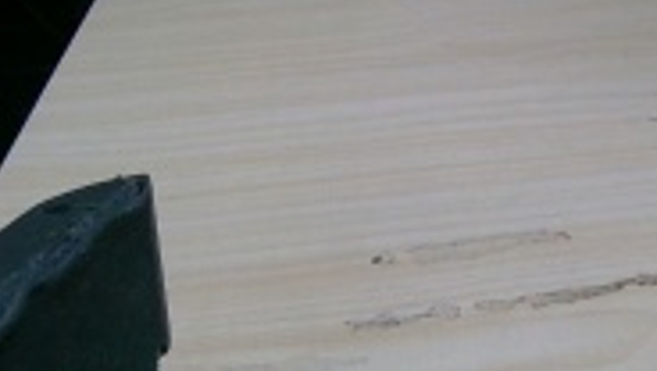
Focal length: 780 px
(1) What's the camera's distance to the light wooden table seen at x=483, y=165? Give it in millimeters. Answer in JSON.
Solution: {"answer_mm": 263}
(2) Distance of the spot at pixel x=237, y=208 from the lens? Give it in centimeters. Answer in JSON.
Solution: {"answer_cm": 26.2}
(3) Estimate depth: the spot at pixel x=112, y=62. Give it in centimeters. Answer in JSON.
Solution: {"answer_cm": 36.7}
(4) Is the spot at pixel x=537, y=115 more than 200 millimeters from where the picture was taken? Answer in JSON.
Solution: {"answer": true}
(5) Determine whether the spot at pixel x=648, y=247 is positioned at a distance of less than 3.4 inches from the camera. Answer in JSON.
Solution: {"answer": false}
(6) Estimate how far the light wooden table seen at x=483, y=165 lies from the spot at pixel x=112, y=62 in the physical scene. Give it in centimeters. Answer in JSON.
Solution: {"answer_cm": 18.7}
